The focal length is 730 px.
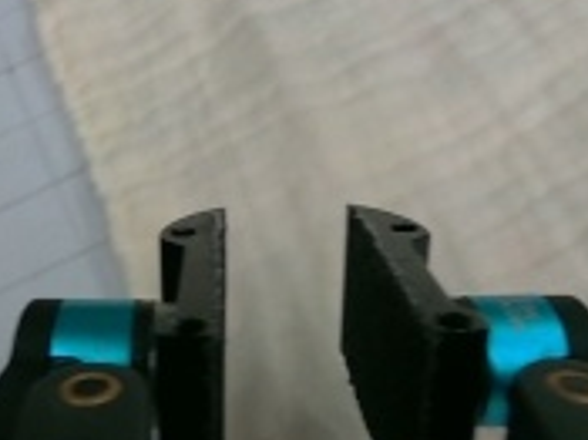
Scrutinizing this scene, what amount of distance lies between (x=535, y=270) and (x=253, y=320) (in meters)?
0.051

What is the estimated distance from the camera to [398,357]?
0.265ft

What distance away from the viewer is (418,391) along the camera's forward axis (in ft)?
0.246

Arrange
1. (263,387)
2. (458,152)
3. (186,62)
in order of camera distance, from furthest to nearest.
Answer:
1. (186,62)
2. (458,152)
3. (263,387)

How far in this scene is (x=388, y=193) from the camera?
0.475 ft

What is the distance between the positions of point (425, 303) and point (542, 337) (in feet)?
0.044

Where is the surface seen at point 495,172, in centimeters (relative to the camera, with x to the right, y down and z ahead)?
(3.8, -0.9, 14.5)

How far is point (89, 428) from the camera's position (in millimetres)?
61

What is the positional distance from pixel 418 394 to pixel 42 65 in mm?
134

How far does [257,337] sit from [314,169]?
3.8 cm

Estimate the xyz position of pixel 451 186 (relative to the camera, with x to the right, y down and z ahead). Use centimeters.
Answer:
(3.0, -0.6, 14.5)

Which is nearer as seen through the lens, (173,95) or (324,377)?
(324,377)

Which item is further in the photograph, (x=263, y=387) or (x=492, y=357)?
(x=263, y=387)

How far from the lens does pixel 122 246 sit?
5.64 inches

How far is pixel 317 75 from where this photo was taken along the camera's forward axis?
16.3 cm

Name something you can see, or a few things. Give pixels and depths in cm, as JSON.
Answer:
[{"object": "cloth", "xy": [509, 58], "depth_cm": 16.0}]

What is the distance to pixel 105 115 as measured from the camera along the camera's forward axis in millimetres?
162

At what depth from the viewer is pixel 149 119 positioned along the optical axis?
16.0cm
